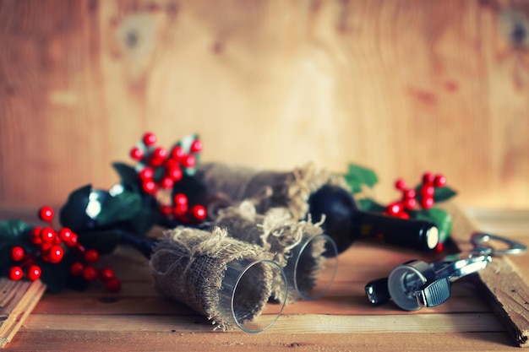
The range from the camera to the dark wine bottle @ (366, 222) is 747 millimeters.
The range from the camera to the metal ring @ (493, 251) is 759 millimeters.
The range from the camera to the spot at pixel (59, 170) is 1064 millimeters.
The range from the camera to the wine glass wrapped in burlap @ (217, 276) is 642 millimeters.
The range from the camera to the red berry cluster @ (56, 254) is 709 millimeters.
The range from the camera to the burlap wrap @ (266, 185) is 814 millimeters.
